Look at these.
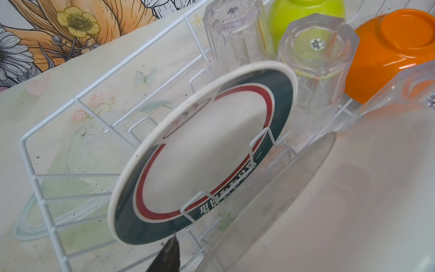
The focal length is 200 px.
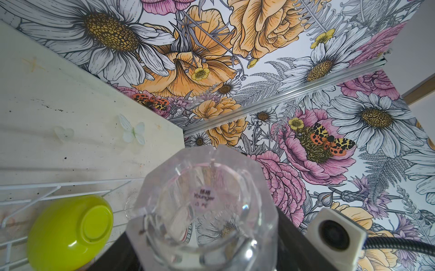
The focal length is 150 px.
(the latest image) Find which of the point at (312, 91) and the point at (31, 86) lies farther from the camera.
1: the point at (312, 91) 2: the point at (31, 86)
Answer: 1
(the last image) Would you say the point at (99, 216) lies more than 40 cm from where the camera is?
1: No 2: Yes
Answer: 1
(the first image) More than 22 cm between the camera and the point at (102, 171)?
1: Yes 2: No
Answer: 1
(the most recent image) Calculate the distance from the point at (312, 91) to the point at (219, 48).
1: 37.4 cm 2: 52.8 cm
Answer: 2
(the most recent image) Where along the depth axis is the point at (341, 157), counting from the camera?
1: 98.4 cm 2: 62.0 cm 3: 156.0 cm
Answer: 2
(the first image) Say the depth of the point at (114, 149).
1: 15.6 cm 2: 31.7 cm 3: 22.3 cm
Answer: 2
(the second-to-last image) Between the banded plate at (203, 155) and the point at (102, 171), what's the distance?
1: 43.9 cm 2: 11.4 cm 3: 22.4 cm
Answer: 3
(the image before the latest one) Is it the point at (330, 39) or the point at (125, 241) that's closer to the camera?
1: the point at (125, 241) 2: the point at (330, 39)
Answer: 1
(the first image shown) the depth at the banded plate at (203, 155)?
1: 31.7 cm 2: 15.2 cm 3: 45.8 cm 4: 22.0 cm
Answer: 2
